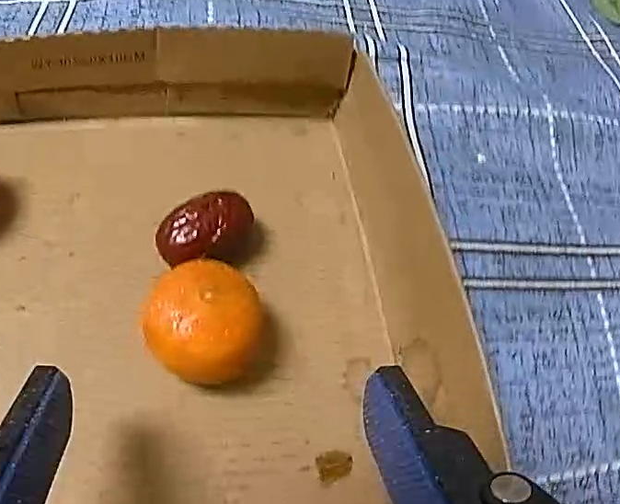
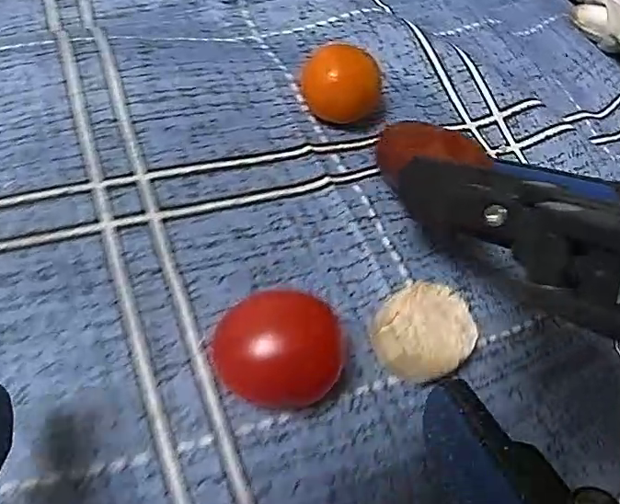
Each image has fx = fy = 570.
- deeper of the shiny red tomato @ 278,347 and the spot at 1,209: the spot at 1,209
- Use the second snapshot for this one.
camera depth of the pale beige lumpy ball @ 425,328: 6.0 inches
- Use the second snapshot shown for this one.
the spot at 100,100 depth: 7.5 inches
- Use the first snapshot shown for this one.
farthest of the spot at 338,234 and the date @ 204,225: the spot at 338,234
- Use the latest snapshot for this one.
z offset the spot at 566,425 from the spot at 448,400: 2.0 inches
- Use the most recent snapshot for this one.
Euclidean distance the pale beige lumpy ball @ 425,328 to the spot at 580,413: 2.6 inches
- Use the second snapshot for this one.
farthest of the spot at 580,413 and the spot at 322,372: the spot at 580,413
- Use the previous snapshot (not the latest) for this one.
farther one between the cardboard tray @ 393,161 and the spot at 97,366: the cardboard tray @ 393,161
